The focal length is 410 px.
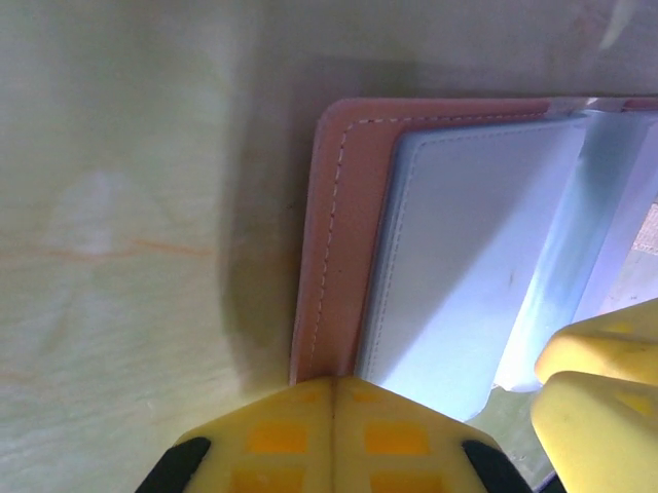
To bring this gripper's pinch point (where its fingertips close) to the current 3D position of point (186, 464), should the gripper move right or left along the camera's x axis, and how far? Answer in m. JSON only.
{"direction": "left", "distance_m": 0.022}

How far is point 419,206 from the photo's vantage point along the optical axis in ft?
0.27

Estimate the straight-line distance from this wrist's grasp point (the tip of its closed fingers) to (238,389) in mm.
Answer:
24

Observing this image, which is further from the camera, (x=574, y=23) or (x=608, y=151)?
(x=608, y=151)

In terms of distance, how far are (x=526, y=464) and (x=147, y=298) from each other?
29.4 cm

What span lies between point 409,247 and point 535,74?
0.165 ft

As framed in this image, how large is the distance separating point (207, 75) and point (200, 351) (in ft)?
0.15

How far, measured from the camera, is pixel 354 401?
7.7 cm

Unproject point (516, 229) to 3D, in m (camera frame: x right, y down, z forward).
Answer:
(0.051, -0.005, 0.110)

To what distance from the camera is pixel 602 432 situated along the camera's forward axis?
71 millimetres

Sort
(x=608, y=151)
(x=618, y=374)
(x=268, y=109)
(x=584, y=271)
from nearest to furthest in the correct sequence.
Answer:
(x=268, y=109), (x=618, y=374), (x=608, y=151), (x=584, y=271)

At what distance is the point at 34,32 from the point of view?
4.1 centimetres

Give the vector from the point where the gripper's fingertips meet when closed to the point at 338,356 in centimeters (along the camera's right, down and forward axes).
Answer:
(0.1, -0.5, -0.6)

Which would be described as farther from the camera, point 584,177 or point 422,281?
point 584,177

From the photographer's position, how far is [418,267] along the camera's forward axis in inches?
3.51

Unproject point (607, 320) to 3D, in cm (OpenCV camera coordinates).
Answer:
(6.5, 1.8, 9.4)

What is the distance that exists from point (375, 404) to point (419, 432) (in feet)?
0.04

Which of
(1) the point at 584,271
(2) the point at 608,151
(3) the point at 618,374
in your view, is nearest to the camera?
(3) the point at 618,374

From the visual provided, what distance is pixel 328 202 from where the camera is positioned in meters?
0.07

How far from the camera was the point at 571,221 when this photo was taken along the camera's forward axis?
0.13 meters

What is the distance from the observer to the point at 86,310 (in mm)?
57

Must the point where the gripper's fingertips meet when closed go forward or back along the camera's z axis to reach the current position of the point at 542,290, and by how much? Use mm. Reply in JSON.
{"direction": "forward", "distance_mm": 49}

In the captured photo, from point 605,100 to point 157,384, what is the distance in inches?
5.24

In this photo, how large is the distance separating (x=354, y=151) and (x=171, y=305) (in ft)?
0.13

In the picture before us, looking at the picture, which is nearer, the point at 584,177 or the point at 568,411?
the point at 568,411

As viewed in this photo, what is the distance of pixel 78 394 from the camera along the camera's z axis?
6.1 cm

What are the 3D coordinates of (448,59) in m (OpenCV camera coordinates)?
(0.022, -0.035, 0.075)
